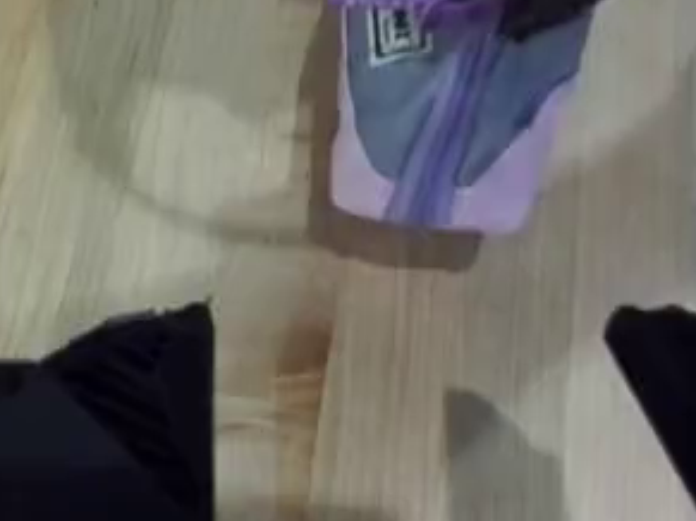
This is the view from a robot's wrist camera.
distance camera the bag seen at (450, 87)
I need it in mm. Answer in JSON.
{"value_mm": 283}
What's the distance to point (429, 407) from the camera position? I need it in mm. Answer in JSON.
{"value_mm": 337}
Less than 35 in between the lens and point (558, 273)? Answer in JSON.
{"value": true}
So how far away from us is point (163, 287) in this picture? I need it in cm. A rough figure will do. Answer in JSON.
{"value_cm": 34}
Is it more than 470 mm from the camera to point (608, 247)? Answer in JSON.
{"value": false}
